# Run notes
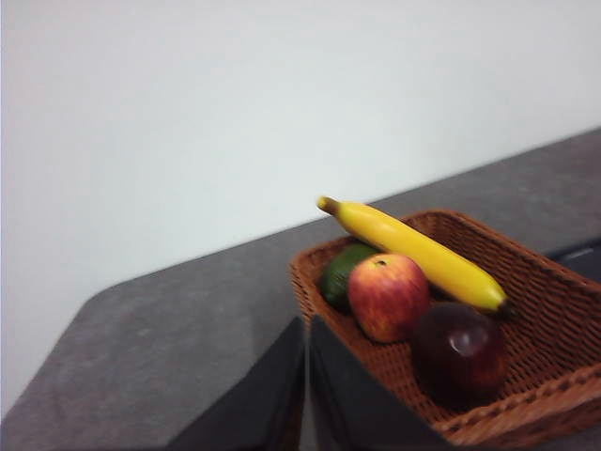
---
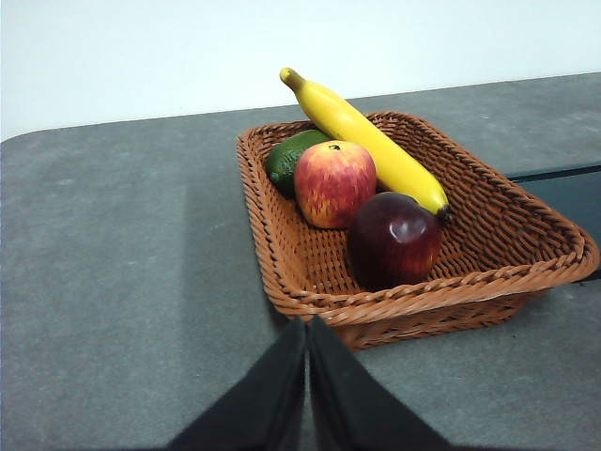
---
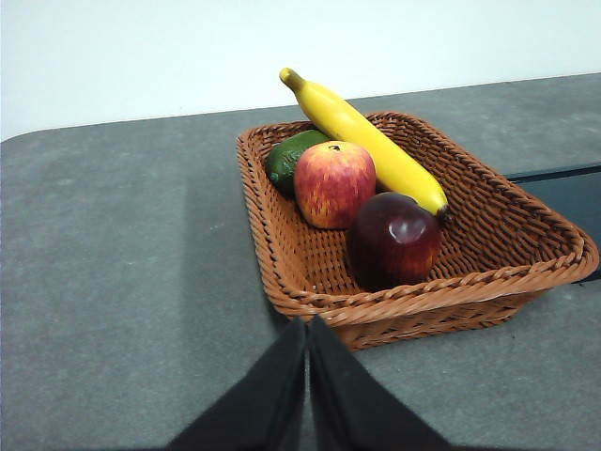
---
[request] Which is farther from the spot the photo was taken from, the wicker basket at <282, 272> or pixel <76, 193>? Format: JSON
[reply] {"value": "pixel <76, 193>"}
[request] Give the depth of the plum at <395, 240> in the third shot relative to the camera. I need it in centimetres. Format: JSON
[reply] {"value_cm": 26.8}
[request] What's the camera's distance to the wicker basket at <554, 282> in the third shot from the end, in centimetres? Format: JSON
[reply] {"value_cm": 31.6}
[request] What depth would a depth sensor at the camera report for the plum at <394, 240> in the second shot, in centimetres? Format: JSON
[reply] {"value_cm": 26.8}
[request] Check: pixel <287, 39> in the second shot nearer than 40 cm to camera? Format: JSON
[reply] {"value": false}
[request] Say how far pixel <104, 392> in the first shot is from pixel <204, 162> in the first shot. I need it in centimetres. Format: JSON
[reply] {"value_cm": 37.6}
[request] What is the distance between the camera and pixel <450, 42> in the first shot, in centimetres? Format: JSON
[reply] {"value_cm": 70.7}
